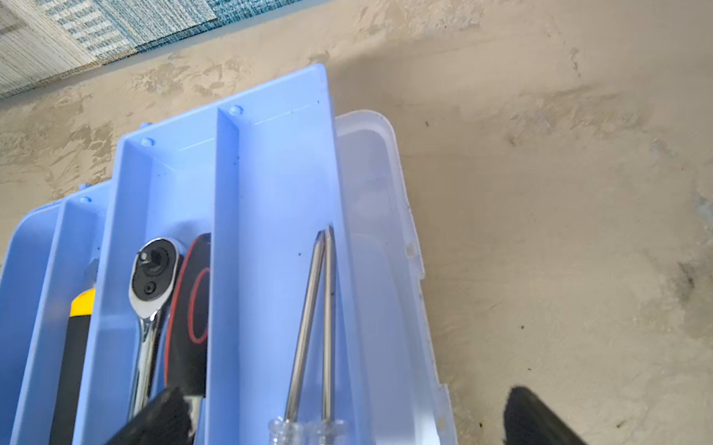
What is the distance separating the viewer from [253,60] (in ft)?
1.25

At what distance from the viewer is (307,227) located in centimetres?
17.3

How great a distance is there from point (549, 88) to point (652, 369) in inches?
6.98

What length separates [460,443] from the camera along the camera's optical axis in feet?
0.74

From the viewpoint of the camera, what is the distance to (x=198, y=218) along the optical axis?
0.20 meters

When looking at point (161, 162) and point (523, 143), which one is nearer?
point (161, 162)

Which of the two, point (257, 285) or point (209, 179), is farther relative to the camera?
point (209, 179)

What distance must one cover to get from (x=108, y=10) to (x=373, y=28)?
0.34 meters

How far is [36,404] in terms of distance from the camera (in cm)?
21.0

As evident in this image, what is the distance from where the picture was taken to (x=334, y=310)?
15.4 centimetres

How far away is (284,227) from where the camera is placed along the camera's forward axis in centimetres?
17.7

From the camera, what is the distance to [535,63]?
0.925ft

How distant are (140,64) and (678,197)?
533 millimetres

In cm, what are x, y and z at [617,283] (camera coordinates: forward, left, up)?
(22.4, -15.1, -3.2)

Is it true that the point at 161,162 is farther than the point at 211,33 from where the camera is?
No

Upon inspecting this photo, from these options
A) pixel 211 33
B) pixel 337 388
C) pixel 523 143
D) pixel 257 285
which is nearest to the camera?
pixel 337 388

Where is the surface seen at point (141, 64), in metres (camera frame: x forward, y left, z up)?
(0.443, 0.265, 0.183)

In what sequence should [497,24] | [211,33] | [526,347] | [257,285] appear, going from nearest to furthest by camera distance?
[257,285] → [526,347] → [497,24] → [211,33]

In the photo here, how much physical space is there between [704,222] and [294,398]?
0.24 meters

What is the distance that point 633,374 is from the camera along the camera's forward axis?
21.0cm

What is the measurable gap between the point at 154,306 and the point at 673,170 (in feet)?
0.98

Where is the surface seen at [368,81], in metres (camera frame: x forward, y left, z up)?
(0.325, -0.010, 0.117)
